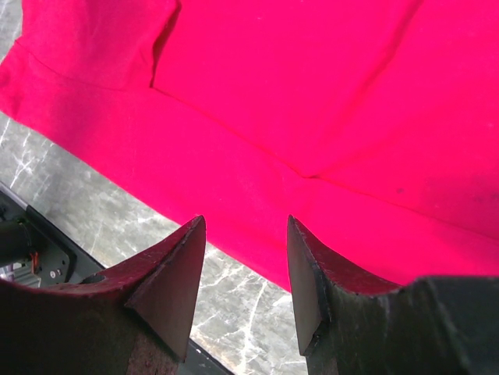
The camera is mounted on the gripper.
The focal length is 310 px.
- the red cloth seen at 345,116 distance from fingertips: 14.6 cm
